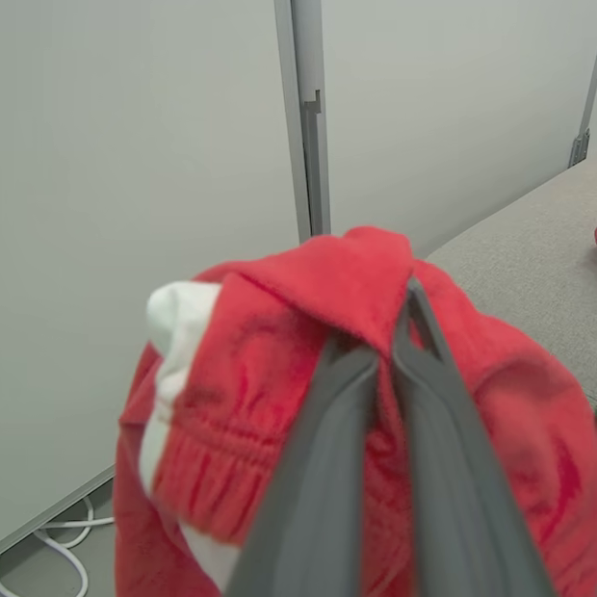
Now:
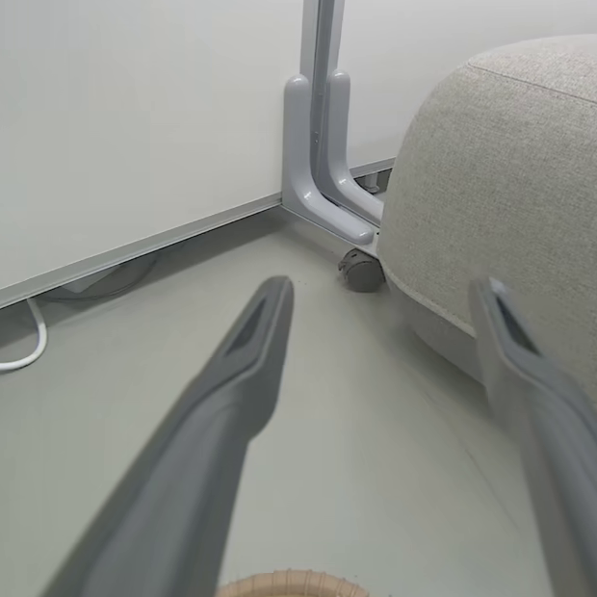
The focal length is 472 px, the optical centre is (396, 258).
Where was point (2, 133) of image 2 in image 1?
[102, 374]
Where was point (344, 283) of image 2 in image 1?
hidden
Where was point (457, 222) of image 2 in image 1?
hidden
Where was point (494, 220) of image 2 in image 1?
hidden
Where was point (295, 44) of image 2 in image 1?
[296, 242]
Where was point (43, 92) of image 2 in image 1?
[125, 342]
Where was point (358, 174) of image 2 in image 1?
hidden
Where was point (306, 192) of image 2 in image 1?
hidden
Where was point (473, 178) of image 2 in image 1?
hidden
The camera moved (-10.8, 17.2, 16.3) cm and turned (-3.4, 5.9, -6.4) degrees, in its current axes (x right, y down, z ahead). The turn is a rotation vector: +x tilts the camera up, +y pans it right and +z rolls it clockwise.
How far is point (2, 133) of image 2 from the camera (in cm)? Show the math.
Same point in image 1: (102, 374)
Lens distortion: too large to triangulate
Estimated depth ≈ 38.0 cm
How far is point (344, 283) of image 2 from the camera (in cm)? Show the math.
Same point in image 1: hidden, so can't triangulate
Estimated depth ≈ 65.6 cm
